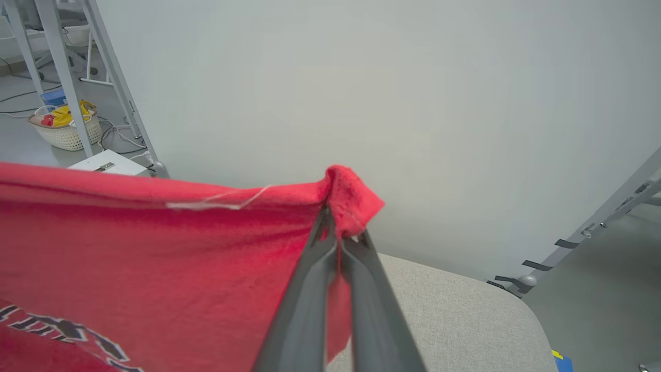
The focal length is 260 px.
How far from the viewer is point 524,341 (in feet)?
1.332

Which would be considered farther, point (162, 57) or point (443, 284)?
point (162, 57)

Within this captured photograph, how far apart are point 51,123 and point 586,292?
2500 mm

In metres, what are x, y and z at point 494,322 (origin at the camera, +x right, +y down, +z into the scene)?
(0.282, 0.235, 0.422)

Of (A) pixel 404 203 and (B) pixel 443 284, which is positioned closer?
(B) pixel 443 284

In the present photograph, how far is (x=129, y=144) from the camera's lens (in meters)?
1.365

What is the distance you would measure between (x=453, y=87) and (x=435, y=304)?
1.242 feet

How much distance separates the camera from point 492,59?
396mm

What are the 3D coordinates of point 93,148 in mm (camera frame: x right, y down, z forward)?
(-1145, -176, 1186)

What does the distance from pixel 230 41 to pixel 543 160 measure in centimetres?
65.8

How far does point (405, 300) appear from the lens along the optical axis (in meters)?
0.431

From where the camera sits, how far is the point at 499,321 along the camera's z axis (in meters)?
0.427

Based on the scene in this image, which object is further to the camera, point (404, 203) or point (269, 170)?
point (269, 170)

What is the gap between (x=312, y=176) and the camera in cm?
66.7

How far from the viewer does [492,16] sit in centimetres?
36.5

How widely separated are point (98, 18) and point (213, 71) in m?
0.331

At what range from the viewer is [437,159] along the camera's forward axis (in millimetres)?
529

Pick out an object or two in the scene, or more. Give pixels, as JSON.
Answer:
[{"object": "garment", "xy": [155, 248]}]
